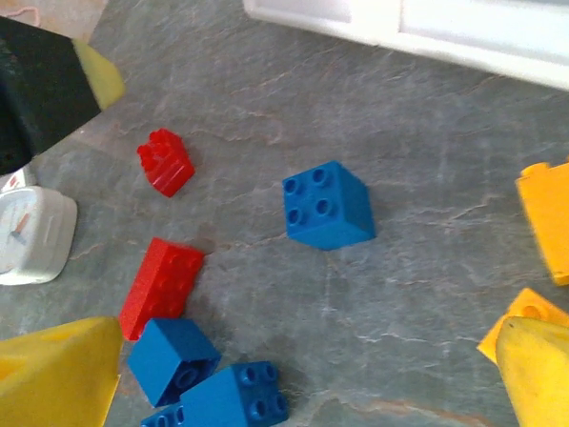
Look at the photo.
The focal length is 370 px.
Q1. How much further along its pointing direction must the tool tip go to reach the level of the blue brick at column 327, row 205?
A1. 8.5 cm.

